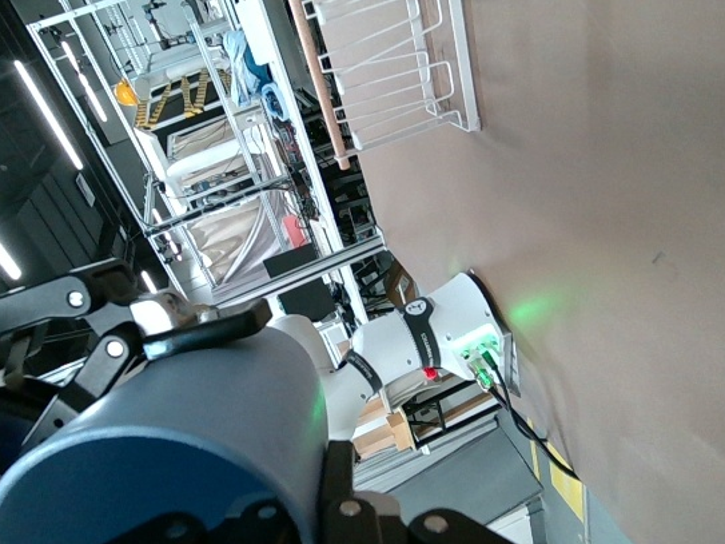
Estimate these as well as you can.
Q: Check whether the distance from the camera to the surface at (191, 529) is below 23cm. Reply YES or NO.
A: YES.
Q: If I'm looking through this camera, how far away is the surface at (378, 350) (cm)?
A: 88.5cm.
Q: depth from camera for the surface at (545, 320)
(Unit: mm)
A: 732mm.
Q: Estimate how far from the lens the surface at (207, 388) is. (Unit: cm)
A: 13.1cm.
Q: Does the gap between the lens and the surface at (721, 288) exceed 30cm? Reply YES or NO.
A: YES.
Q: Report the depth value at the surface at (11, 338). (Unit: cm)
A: 23.1cm.
